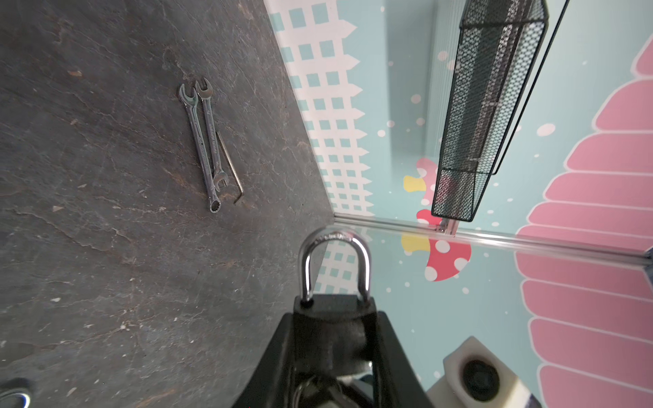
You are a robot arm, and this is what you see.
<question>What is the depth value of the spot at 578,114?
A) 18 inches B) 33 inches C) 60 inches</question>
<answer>A)</answer>
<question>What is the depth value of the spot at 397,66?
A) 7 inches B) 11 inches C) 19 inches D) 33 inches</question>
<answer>C)</answer>
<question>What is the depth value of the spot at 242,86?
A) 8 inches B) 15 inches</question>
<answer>B)</answer>
